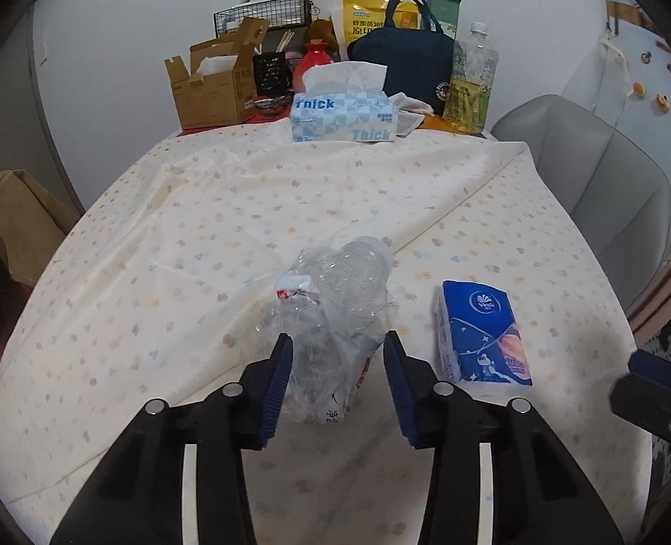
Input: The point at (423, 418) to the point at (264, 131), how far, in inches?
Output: Roughly 15.7 inches in a straight line.
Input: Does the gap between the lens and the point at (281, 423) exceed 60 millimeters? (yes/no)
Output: Yes.
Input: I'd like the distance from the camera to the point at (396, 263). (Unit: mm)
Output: It's roughly 195 millimeters from the lens.
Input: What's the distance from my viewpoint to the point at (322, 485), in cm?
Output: The point at (322, 485) sits about 10.1 centimeters away.
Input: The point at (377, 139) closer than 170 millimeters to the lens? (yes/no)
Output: No.
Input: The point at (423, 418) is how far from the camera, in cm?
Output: 6.9 centimeters from the camera.
